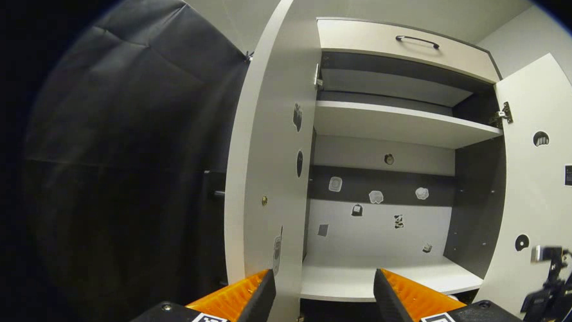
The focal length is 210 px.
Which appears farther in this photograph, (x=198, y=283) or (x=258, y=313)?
(x=198, y=283)

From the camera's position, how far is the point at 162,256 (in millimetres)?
538

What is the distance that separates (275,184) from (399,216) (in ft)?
1.827

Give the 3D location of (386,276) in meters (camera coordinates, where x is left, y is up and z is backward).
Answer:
(-0.065, -0.089, -0.106)

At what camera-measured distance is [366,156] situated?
61.5cm

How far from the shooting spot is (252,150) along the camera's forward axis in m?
0.134

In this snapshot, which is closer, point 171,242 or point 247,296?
point 247,296

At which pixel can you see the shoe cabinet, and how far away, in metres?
(402,121), 0.417 metres

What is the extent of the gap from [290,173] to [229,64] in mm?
883

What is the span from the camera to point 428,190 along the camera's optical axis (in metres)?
0.543

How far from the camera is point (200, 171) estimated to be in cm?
75.1

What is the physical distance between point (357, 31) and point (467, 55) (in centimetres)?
31.6

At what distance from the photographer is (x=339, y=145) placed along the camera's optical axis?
2.109 ft

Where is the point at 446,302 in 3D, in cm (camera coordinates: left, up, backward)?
(-7.9, -8.3, -5.6)

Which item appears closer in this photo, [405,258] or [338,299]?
[338,299]

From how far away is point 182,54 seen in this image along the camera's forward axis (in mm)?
597

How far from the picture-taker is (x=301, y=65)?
242mm

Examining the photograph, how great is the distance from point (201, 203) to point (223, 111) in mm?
449
